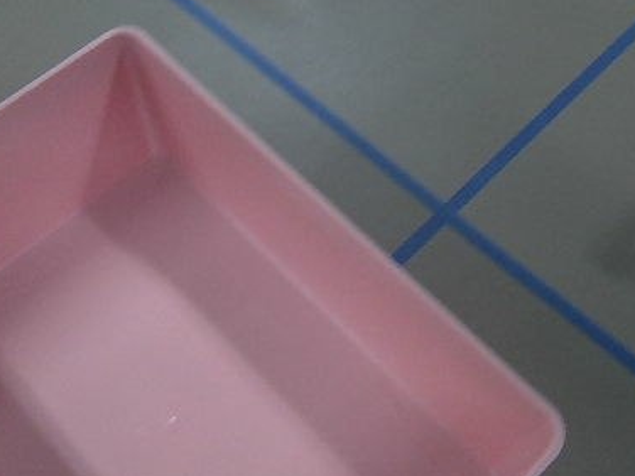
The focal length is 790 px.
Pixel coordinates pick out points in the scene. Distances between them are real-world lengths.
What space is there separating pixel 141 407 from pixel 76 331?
2.46 inches

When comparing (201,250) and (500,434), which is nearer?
(500,434)

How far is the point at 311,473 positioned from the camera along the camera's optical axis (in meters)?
0.42

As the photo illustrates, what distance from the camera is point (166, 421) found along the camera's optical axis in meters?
0.43

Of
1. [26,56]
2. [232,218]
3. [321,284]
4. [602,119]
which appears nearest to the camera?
[321,284]

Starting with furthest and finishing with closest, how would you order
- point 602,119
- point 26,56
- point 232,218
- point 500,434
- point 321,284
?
point 26,56 > point 602,119 > point 232,218 > point 321,284 > point 500,434

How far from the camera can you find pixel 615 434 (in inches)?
16.86

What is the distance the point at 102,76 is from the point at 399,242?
20.0 centimetres

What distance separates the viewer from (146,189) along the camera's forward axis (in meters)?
0.51

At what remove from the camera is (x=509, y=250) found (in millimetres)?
488

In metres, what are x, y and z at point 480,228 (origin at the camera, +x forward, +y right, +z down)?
(0.496, 0.103, -0.006)

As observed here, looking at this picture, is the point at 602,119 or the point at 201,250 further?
the point at 602,119

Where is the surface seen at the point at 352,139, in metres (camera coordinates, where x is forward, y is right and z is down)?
(0.533, 0.023, -0.066)

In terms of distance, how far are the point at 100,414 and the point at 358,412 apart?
0.473 ft

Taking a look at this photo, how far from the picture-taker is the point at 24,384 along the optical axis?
44.9 centimetres

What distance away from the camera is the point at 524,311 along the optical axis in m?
0.47

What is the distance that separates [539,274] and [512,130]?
109mm

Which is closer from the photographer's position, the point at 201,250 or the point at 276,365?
the point at 276,365

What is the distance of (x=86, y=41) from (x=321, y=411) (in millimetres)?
323

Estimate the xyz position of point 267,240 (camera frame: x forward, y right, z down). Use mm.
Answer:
(483, -30, 2)

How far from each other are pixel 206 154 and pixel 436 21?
0.21m

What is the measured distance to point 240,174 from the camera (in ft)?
1.52

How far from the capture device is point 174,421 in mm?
435
